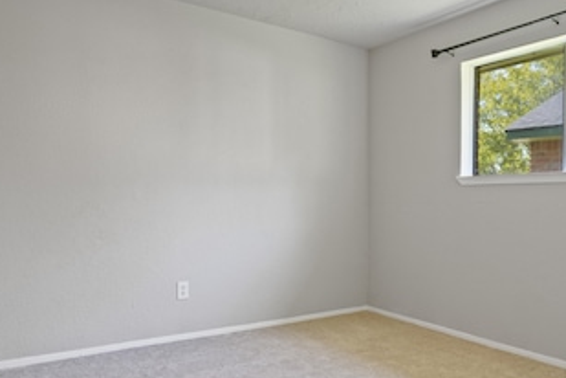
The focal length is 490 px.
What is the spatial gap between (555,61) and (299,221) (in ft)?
7.24

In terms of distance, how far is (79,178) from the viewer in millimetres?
3225

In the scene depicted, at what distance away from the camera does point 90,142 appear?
10.7 ft

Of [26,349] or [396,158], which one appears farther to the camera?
[396,158]

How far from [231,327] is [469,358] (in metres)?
1.73

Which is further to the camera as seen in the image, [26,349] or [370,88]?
[370,88]

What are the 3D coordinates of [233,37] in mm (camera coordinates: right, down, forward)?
(-351, -1127, 3806)

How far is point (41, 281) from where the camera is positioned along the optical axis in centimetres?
309

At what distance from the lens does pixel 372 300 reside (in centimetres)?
438

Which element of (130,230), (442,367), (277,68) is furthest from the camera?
(277,68)

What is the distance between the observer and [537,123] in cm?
318

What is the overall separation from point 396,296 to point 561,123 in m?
1.91

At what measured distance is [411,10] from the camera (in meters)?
3.56

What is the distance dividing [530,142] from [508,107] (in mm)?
320

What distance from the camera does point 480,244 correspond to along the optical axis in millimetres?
3367

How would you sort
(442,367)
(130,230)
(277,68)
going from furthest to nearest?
1. (277,68)
2. (130,230)
3. (442,367)

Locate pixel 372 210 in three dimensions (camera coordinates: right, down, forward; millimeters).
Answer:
(838, 202, 4419)

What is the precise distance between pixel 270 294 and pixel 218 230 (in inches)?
26.8

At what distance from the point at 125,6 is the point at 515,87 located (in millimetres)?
2698

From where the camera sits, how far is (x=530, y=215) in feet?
10.0

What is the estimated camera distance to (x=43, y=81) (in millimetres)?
3133

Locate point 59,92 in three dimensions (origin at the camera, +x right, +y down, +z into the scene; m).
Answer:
(-1.35, -0.58, 3.17)
